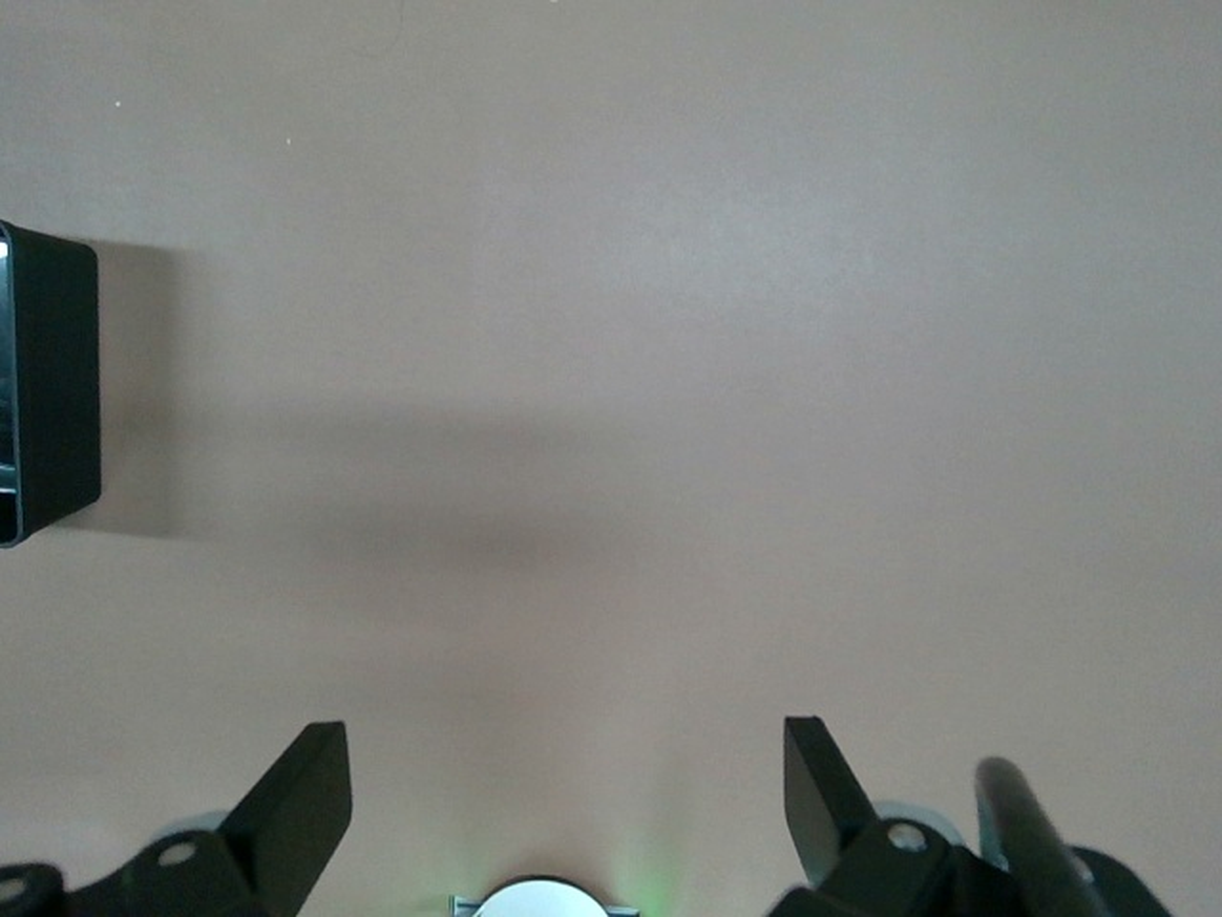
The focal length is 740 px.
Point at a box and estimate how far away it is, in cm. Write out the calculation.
Position in the image: (50, 383)
Opposite edges: (50, 235), (50, 524)
Size in the image = 524 - 235 = 289 px
True size ≈ 22.2 cm
Distance = focal length × true size / size in the image = 740 × 22.2 / 289 = 56.8 cm
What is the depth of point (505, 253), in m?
0.612
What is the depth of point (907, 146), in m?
0.593
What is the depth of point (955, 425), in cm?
63.5
